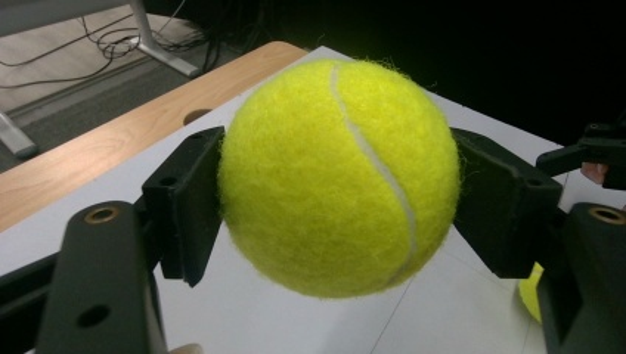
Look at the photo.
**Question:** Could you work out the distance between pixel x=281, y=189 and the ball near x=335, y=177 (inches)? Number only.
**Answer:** 0.5

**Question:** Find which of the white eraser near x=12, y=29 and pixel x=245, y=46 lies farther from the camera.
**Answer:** not in view

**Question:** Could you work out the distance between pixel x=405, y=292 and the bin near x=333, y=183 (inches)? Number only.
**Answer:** not in frame

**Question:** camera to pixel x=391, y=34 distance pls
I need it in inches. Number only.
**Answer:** 47.5

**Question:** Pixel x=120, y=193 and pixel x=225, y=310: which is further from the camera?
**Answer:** pixel x=120, y=193

